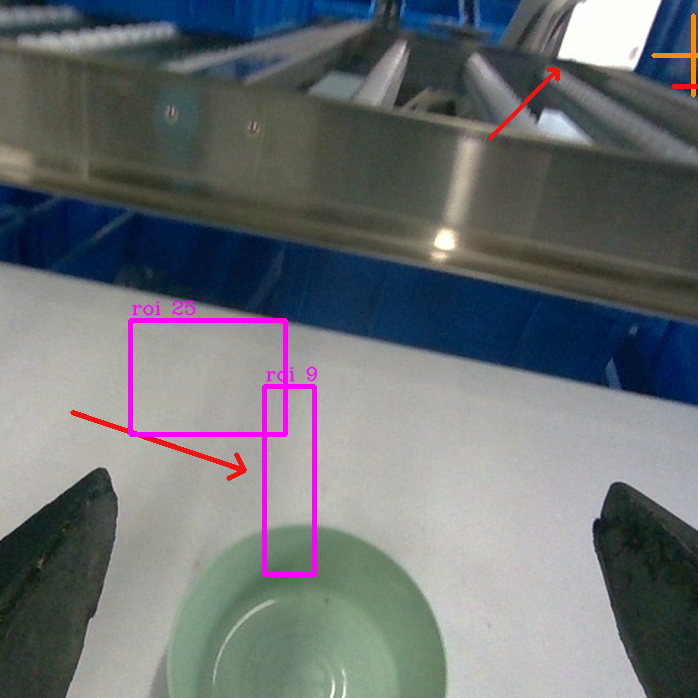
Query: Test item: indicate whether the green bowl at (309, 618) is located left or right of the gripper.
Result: Left
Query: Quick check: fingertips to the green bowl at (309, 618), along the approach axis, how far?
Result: Approx. 117 mm
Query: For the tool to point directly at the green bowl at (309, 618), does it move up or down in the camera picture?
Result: Down
